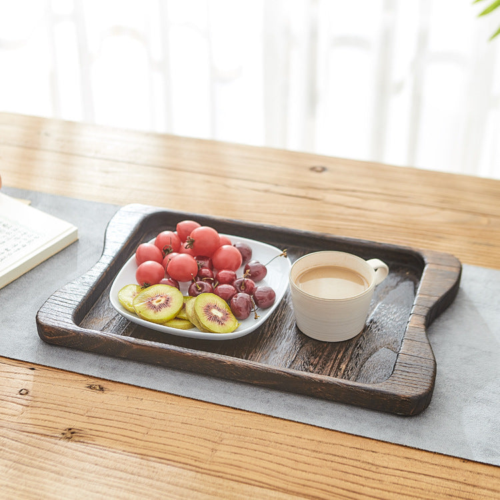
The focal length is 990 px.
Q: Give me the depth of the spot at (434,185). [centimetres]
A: Roughly 129.7 centimetres.
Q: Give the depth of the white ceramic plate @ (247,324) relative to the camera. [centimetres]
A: Around 96.2 centimetres.
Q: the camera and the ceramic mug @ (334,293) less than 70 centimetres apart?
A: no
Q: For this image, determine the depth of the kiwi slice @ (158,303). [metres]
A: It's roughly 0.960 metres from the lens.
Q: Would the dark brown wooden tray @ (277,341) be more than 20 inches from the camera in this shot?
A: yes
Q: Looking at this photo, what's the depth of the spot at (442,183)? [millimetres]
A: It's 1304 millimetres away.
